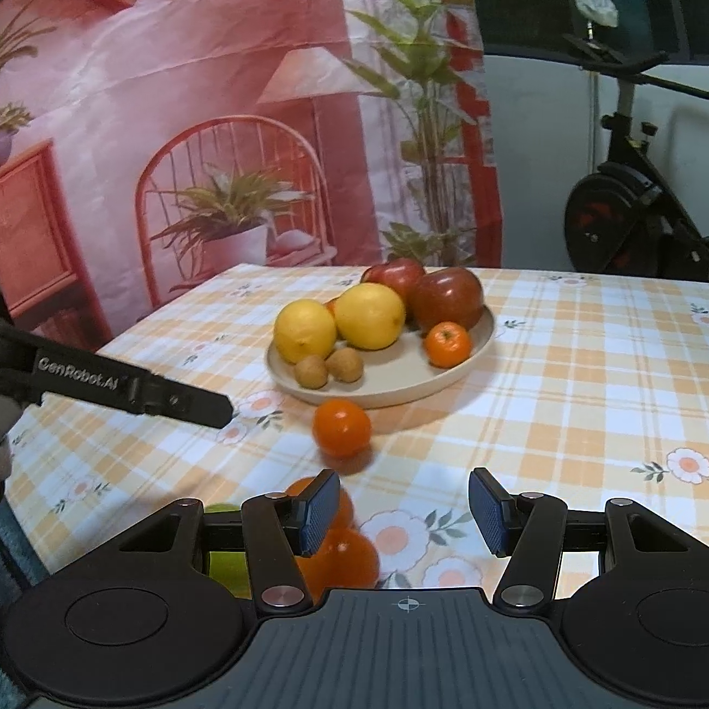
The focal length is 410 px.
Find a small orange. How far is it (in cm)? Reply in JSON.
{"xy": [448, 341], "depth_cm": 30.3}
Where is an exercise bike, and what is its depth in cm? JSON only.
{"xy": [626, 222], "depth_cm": 108.3}
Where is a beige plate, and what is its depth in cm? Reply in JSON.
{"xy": [405, 367], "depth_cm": 32.7}
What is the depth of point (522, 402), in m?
0.273
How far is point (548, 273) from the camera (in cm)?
49.1
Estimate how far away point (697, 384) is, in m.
0.255
